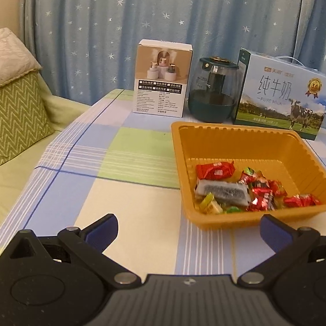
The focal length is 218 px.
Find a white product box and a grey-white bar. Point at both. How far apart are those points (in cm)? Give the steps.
White product box: pixel (161, 78), depth ≈ 50.1 cm
Grey-white bar: pixel (222, 193), depth ≈ 32.0 cm
Difference across the image ≈ 27.8 cm
Depth difference = 50.1 - 32.0 = 18.1 cm
Distance = √(difference across the image² + depth difference²) = √(27.8² + 18.1²) = 33.2 cm
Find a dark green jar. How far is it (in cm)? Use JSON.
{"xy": [215, 90], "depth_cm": 51.0}
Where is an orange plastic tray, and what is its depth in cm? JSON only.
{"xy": [320, 165], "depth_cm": 35.5}
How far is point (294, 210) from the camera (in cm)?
26.3
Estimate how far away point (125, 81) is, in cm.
93.0
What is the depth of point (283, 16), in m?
0.53
